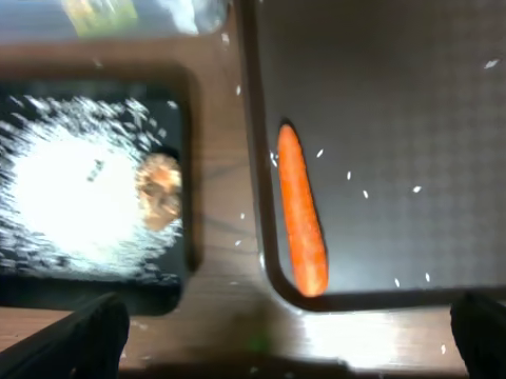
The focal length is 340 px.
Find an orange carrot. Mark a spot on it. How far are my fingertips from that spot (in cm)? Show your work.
Where the fingertips would meet: at (287, 311), depth ≈ 9.5 cm
Orange carrot: at (307, 246), depth ≈ 28.9 cm
Forward = object depth - fingertip depth = 28.9 - 9.5 = 19.4 cm
Right of the fingertips ≈ 1.5 cm
Down from the fingertips ≈ 1.4 cm
Straight-line distance = √(forward² + right² + down²) = √(19.4² + 1.5² + 1.4²) = 19.5 cm
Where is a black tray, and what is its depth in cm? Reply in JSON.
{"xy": [425, 87], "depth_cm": 27.4}
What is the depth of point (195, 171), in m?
0.299
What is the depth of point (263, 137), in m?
0.287
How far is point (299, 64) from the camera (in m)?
0.280
